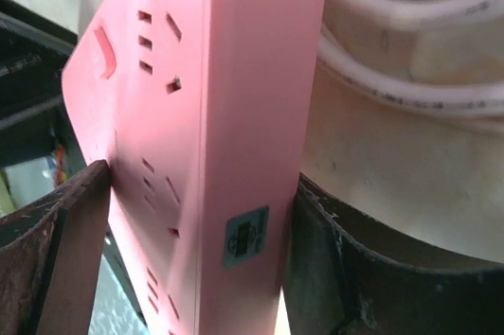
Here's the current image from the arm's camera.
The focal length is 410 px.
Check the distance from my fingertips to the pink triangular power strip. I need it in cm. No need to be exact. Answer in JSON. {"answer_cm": 7}
